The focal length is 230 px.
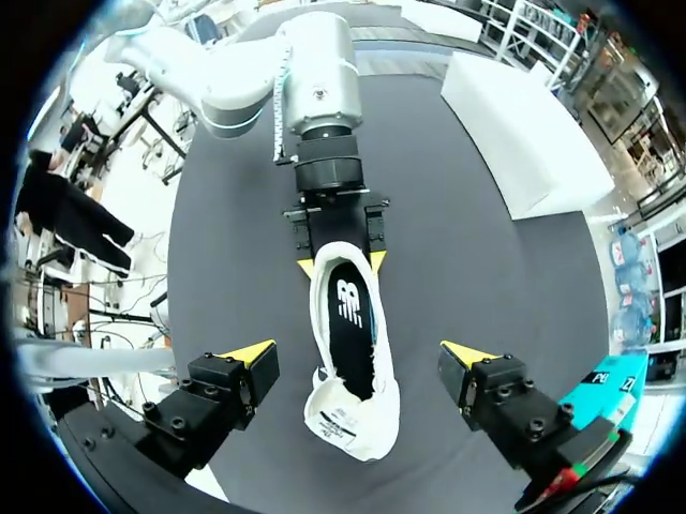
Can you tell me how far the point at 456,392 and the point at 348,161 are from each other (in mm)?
194

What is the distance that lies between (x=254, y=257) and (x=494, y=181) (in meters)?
0.462

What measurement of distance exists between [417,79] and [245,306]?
2.225ft

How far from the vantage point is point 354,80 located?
0.676 feet

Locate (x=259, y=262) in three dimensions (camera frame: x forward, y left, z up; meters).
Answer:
(0.330, 0.156, 0.001)

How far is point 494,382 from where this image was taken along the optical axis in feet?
0.203

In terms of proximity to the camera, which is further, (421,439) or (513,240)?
(513,240)

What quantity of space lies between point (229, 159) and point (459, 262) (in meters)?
0.491

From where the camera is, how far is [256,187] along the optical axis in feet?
1.197

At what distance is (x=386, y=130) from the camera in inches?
15.52

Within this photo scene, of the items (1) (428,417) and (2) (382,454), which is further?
(1) (428,417)

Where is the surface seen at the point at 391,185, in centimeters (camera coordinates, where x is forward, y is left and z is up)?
(36.0, -5.5, 13.1)

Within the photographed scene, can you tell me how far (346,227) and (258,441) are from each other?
0.390m

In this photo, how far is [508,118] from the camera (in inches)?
10.14

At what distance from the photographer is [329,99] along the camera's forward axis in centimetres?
19.7

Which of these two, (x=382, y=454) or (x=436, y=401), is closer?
(x=382, y=454)

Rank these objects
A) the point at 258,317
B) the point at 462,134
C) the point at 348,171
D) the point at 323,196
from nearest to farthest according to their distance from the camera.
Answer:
1. the point at 348,171
2. the point at 323,196
3. the point at 258,317
4. the point at 462,134

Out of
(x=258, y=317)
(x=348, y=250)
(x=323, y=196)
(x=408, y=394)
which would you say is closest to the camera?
(x=348, y=250)

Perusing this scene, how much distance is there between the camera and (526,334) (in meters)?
0.296

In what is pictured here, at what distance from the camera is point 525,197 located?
292mm

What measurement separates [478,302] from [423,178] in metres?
0.229

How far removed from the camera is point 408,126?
0.397m

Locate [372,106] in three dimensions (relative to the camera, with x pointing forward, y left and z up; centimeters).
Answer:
(41.5, -3.0, 35.2)
